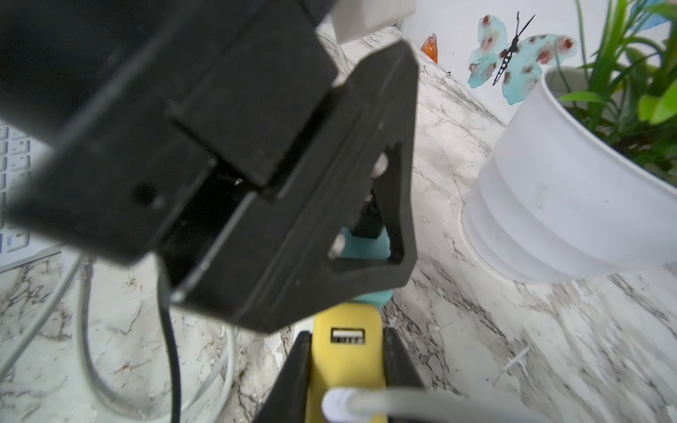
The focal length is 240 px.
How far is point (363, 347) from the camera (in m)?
0.079
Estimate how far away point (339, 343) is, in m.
0.080
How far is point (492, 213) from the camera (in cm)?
17.8
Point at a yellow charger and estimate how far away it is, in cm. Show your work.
Position in the image: (346, 350)
Edges: (311, 361), (383, 367)
Apparent span = √((383 - 311)² + (367 - 361)²) = 72 px
True span ≈ 2.3 cm
Depth = focal length × true span / apparent span = 240 × 2.3 / 72 = 7.7 cm
